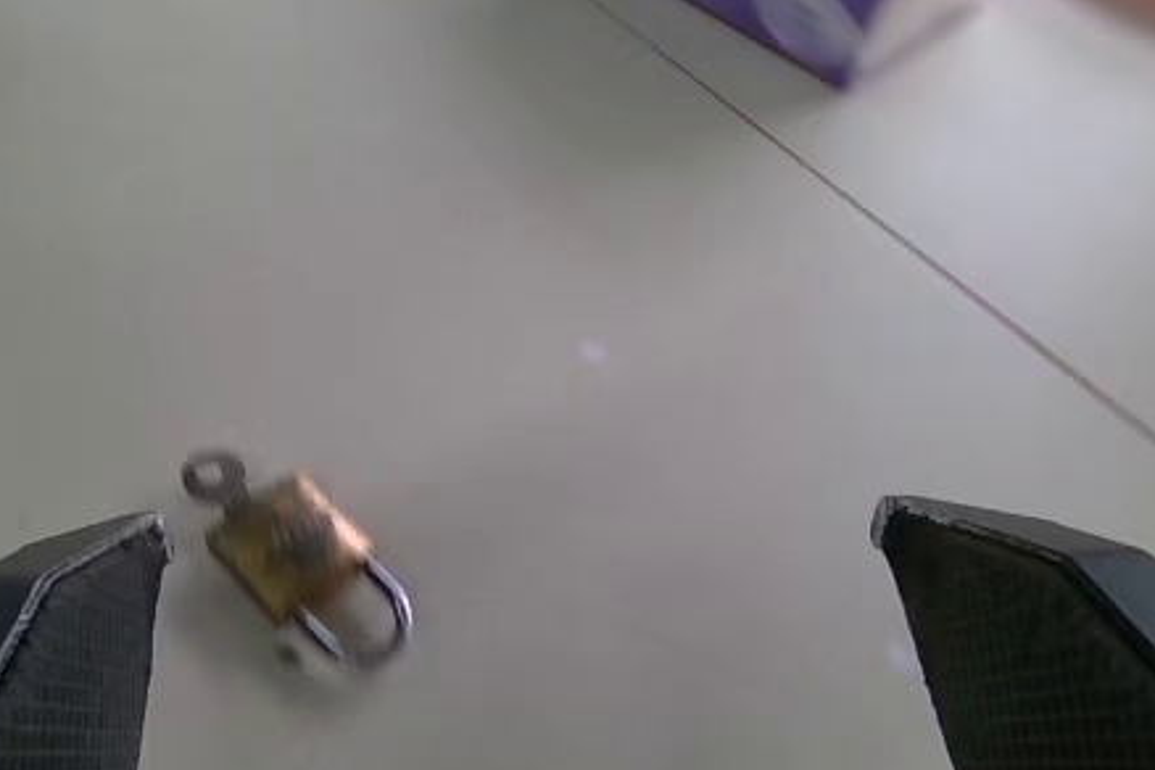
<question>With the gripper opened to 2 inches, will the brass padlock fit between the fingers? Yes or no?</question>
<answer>Yes</answer>
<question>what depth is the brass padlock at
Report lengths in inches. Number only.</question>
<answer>7.6</answer>
